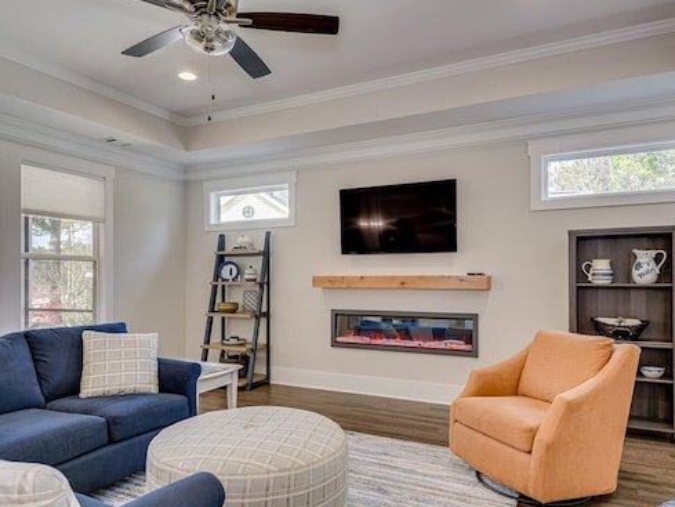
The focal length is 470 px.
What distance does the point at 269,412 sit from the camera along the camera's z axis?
104 inches

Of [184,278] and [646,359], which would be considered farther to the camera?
[184,278]

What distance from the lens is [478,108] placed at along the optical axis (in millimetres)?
3983

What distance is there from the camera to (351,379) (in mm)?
5061

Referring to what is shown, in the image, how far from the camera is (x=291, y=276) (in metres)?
5.48

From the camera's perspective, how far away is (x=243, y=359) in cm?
562

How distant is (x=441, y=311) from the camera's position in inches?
185

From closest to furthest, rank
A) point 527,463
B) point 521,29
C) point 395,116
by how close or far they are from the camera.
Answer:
point 527,463 → point 521,29 → point 395,116

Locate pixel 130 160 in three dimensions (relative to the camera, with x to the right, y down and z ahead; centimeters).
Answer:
(-234, -104, 530)

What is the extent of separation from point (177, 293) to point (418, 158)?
3.47 meters

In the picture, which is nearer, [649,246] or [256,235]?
[649,246]

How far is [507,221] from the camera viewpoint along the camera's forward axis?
4.46 metres

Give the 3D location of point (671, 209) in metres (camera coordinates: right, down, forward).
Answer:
(2.75, -0.36, 3.89)

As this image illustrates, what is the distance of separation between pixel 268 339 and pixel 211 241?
1.51m

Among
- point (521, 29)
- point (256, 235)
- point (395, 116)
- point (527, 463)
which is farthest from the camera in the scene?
point (256, 235)

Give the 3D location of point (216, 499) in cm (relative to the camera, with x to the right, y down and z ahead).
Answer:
(-36, 73, 137)

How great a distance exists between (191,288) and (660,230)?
5.10m

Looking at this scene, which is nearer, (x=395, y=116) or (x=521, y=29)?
(x=521, y=29)

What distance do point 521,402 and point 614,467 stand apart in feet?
1.91

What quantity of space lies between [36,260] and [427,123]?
3905 millimetres

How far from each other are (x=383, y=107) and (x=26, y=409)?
11.6 feet

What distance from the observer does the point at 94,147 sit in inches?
192

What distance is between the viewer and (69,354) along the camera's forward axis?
10.3 ft
